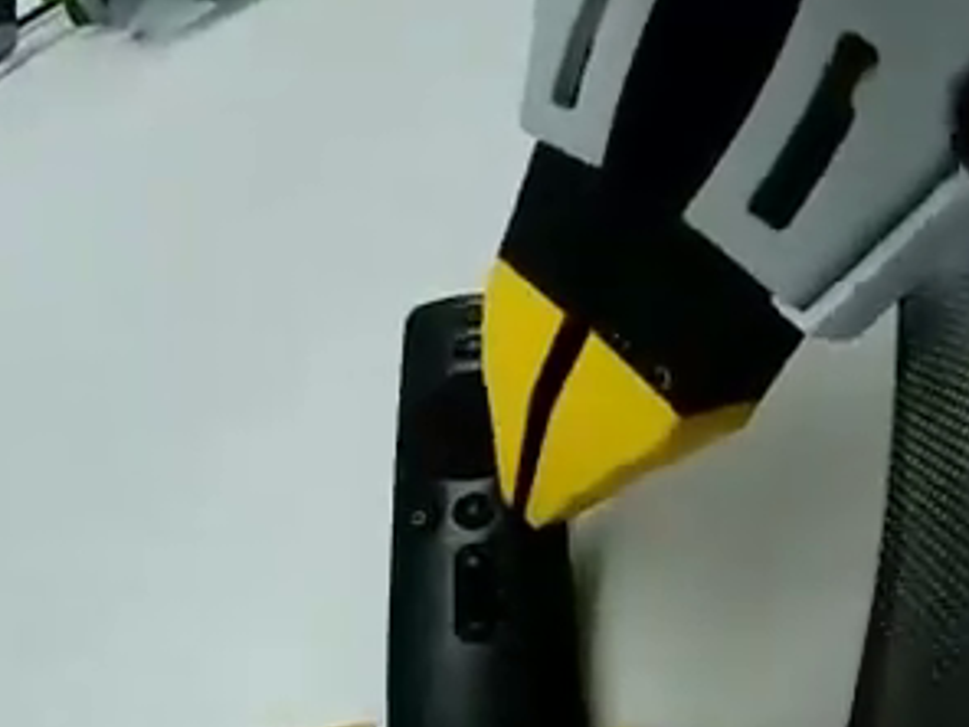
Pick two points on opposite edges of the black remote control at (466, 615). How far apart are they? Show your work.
Physical span ≈ 3.7 cm
Edge pixels: (391, 615), (574, 615)
Span in the image = 574 - 391 = 183 px
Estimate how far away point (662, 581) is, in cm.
14.5
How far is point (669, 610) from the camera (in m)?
0.140
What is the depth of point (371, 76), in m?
0.316
